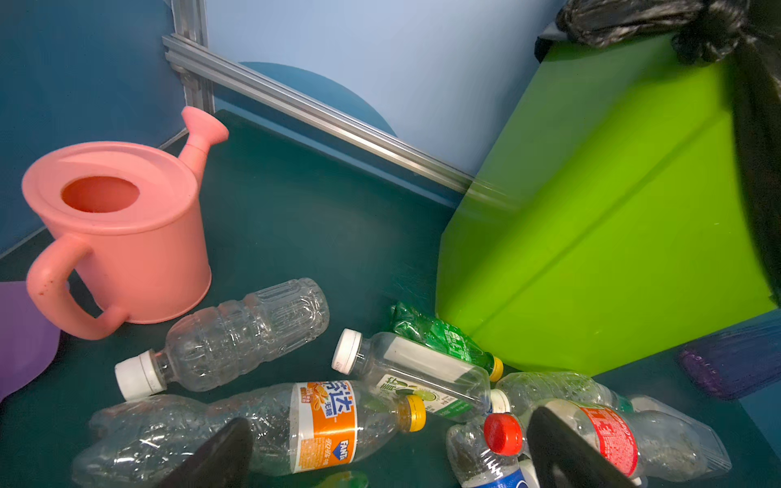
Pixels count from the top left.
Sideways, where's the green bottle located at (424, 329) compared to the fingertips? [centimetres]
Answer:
4.8 cm to the right, approximately.
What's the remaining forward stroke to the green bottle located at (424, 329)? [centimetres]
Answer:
About 18.1 cm, forward only.
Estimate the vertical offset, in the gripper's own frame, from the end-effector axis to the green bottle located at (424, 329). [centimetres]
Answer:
It's 10.9 cm down.
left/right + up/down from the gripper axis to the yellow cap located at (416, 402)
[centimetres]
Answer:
Shift 3.3 cm to the right and 13.8 cm down.
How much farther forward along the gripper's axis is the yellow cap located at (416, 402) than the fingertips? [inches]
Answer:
4.6 in along the approach axis.
